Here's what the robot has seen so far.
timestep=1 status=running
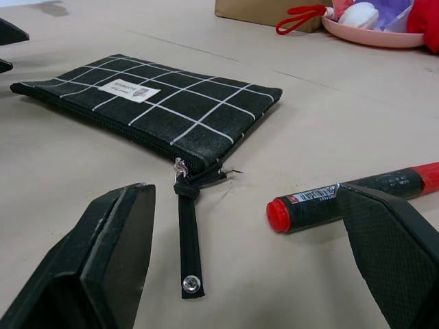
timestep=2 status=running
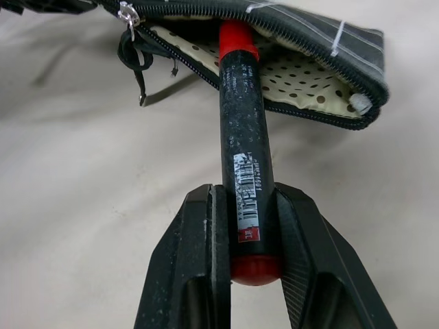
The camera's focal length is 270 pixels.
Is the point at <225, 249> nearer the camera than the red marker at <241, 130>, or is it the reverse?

The point at <225, 249>

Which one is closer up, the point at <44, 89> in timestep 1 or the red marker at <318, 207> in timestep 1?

The red marker at <318, 207> in timestep 1

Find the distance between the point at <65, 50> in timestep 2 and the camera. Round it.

Approximately 25 cm

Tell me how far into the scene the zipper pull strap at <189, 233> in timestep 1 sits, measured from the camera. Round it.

Approximately 13 cm

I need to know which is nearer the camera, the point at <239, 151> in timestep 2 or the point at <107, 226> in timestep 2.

The point at <239, 151> in timestep 2

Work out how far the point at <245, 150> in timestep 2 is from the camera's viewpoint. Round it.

Approximately 9 cm

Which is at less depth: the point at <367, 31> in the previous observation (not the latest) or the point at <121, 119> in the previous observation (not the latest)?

The point at <121, 119> in the previous observation (not the latest)

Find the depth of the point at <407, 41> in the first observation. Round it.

Approximately 42 cm

